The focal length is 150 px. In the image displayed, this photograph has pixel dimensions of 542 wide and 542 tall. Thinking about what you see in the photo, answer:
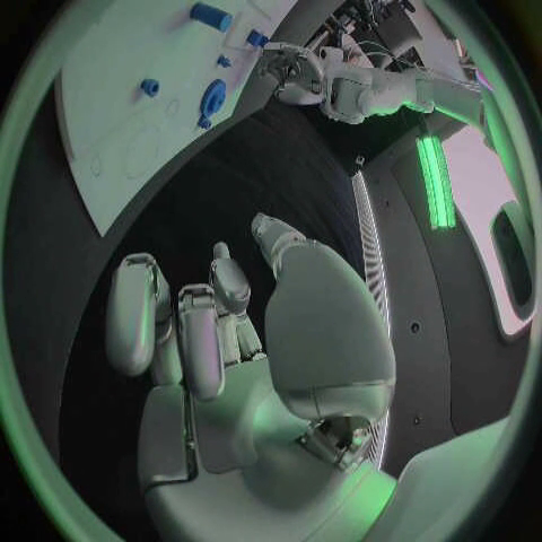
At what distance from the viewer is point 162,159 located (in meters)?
0.191

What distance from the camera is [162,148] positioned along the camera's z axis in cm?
17.2

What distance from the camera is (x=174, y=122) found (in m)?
0.160

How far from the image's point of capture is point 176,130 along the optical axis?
0.584 ft

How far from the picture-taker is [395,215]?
1460mm

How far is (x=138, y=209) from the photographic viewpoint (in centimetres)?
20.9

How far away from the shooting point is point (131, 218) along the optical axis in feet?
0.656
